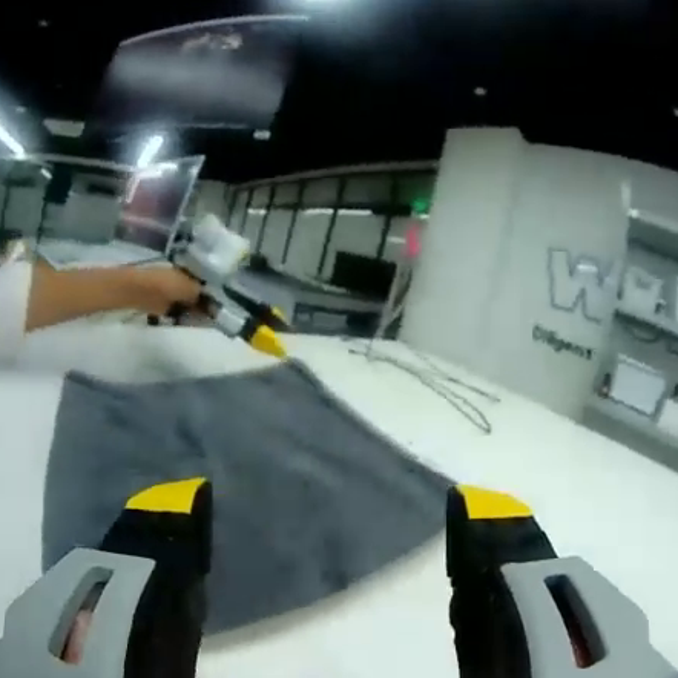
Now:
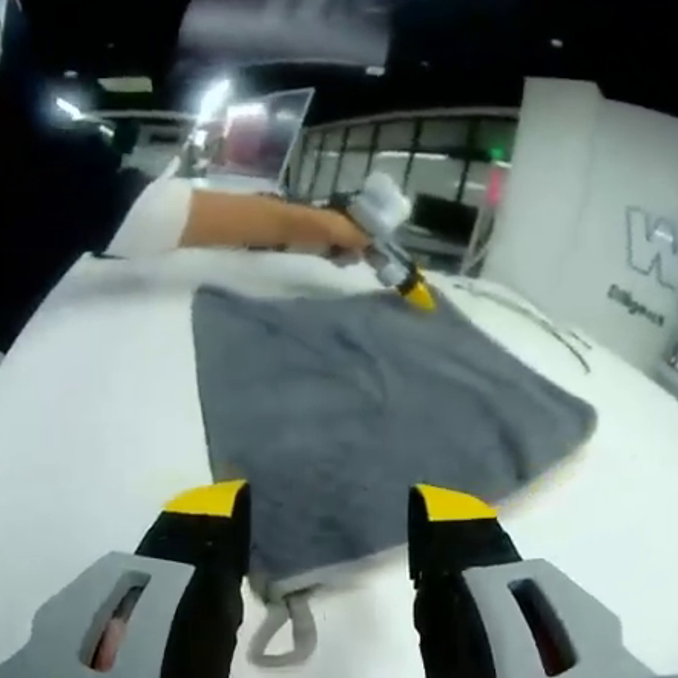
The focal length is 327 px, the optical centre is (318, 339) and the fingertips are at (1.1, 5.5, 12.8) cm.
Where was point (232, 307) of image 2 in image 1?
[91, 397]
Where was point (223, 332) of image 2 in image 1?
[74, 424]
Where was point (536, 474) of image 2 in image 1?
[361, 575]
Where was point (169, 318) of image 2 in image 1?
[38, 408]
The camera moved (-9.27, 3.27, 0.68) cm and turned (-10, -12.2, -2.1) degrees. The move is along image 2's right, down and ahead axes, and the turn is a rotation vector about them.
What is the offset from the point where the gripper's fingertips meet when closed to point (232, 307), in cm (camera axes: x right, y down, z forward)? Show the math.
Match in image 1: (91, 397)
Lens distortion: too large to triangulate
Depth ≈ 34.4 cm
Right of the camera ≈ -9.3 cm
Down from the camera ≈ -3.5 cm
Offset = (right, down, depth) - fingertips = (-9.3, -3.5, 34.4) - (1.1, 5.5, 12.8) = (-10.4, -9.0, 21.6) cm
Would the fingertips close on that exact spot? no
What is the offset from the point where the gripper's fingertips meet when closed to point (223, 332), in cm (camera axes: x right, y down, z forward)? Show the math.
Match in image 1: (74, 424)
Lens distortion: too large to triangulate
Depth ≈ 30.2 cm
Right of the camera ≈ -9.1 cm
Down from the camera ≈ -0.7 cm
Offset = (right, down, depth) - fingertips = (-9.1, -0.7, 30.2) - (1.1, 5.5, 12.8) = (-10.2, -6.2, 17.4) cm
Would the fingertips close on that exact spot? no
